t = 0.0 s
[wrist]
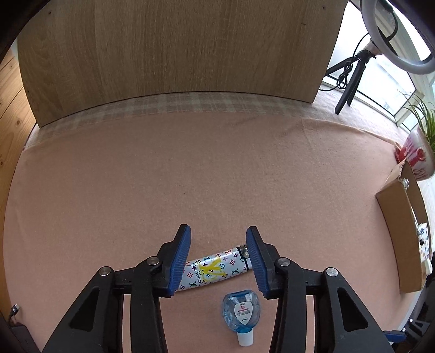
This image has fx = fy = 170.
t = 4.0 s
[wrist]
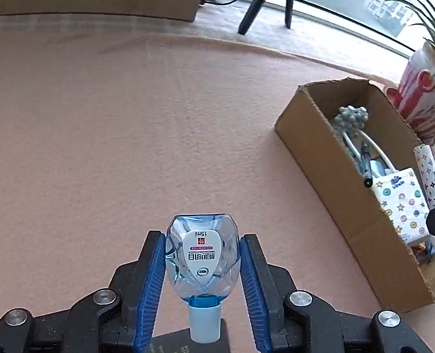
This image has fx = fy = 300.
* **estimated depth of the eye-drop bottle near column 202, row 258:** 111 millimeters
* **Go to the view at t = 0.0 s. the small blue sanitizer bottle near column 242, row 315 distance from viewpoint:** 104 millimeters
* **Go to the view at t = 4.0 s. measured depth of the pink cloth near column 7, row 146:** 224 millimeters
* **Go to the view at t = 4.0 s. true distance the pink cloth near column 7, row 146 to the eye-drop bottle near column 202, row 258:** 224 millimeters
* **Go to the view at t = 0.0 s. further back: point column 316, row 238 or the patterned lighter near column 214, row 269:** point column 316, row 238
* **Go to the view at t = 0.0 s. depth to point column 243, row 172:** 184 millimeters
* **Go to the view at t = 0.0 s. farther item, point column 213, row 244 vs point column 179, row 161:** point column 179, row 161
